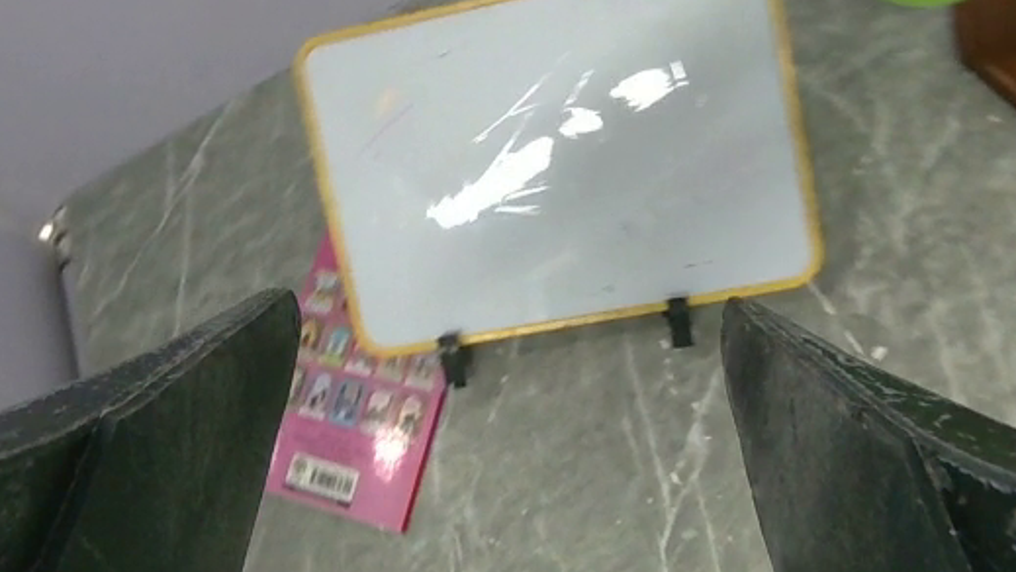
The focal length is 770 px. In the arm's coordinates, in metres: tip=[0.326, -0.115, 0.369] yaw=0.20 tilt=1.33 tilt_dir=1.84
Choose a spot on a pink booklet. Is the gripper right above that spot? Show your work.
Pink booklet: pixel (363, 410)
Where the gripper would land: (670, 496)
Gap right in the picture ≈ -0.203 m
Gap up in the picture ≈ 0.057 m
Picture right, in the arm's axes = (cos(yaw), sin(yaw)) = (cos(0.20), sin(0.20)) = (0.980, 0.199)
Picture up, in the arm's axes = (-sin(yaw), cos(yaw)) = (-0.199, 0.980)
Move = gap right · picture right + gap up · picture up = -0.203 · (0.980, 0.199) + 0.057 · (-0.199, 0.980) = (-0.210, 0.015) m
New position = tip + move = (0.326, -0.115) + (-0.210, 0.015) = (0.116, -0.100) m
Length of the move = √((-0.210)² + 0.015²) = 0.211 m
Lined up (within 0.02 m)? 0.211 ≥ 0.02, so no
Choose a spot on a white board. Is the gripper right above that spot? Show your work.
White board: pixel (562, 151)
Where the gripper would land: (670, 496)
Gap right in the picture ≈ -0.044 m
Gap up in the picture ≈ 0.193 m
Picture right, in the arm's axes = (cos(yaw), sin(yaw)) = (cos(0.20), sin(0.20)) = (0.980, 0.199)
Picture up, in the arm's axes = (-sin(yaw), cos(yaw)) = (-0.199, 0.980)
Move = gap right · picture right + gap up · picture up = -0.044 · (0.980, 0.199) + 0.193 · (-0.199, 0.980) = (-0.082, 0.180) m
New position = tip + move = (0.326, -0.115) + (-0.082, 0.180) = (0.244, 0.065) m
Length of the move = √((-0.082)² + 0.180²) = 0.198 m
Lined up (within 0.02 m)? 0.198 ≥ 0.02, so no
